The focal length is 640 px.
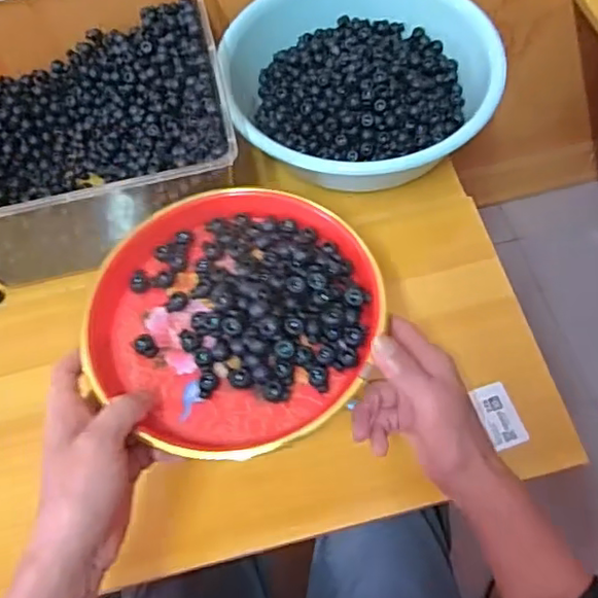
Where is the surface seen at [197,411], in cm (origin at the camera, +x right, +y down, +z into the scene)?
(-7.2, 7.9, 45.4)

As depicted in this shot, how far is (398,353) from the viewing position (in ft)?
1.441

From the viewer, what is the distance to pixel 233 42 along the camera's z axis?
68.3 cm

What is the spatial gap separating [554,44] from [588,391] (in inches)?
21.15

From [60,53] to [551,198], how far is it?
0.919 metres

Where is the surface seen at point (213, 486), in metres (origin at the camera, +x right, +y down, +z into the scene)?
(-0.076, 0.168, 0.576)

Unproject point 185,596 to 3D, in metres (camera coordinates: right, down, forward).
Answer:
(-0.099, 0.260, 0.565)

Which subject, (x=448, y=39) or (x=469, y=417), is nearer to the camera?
(x=469, y=417)

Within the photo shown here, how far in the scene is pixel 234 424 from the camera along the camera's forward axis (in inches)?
17.63

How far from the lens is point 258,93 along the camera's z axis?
73.2cm

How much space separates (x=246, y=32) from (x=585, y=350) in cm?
75.6

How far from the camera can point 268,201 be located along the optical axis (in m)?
0.527

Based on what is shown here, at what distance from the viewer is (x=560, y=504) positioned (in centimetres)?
97.7

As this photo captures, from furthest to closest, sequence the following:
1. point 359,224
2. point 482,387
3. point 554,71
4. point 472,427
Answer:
point 554,71
point 359,224
point 482,387
point 472,427

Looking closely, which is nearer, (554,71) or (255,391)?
(255,391)

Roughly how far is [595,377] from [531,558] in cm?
70.7

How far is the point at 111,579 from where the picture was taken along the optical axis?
530 millimetres

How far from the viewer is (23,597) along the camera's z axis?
0.365 m

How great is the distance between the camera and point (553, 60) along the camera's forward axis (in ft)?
2.981

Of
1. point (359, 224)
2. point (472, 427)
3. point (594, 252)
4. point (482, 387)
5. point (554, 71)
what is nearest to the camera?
point (472, 427)

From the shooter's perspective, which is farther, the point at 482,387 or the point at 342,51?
the point at 342,51

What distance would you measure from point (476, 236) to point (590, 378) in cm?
51.2

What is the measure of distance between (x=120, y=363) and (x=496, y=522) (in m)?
0.286
